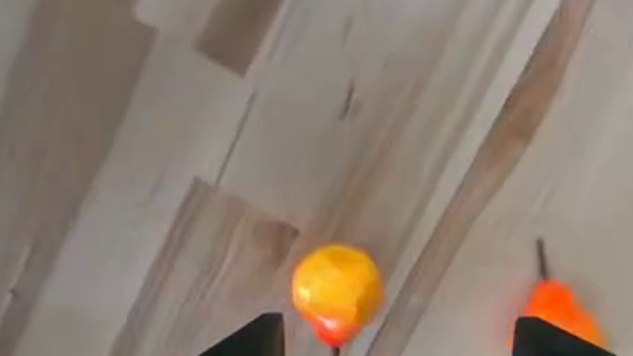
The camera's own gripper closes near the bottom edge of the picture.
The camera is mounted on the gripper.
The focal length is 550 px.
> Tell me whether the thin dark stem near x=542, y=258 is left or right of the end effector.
right
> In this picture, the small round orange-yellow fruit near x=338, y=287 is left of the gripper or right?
left
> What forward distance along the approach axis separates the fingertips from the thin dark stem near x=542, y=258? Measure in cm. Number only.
9.5
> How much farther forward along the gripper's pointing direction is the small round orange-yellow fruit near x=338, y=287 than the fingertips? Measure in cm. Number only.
6.9
